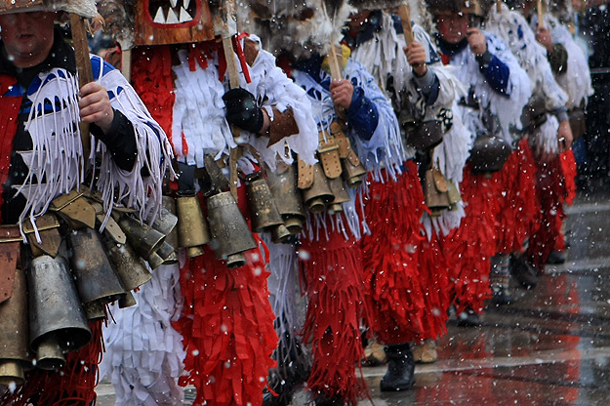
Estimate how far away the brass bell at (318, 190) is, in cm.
1167.2
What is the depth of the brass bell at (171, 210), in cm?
982.0
